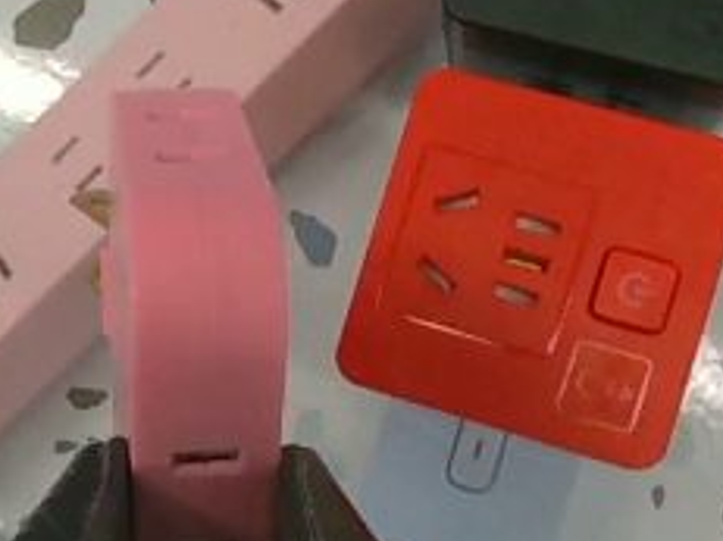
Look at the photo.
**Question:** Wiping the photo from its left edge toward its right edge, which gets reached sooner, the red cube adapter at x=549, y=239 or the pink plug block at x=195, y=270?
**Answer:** the pink plug block

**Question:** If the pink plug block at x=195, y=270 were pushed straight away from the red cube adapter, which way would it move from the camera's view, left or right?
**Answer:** left

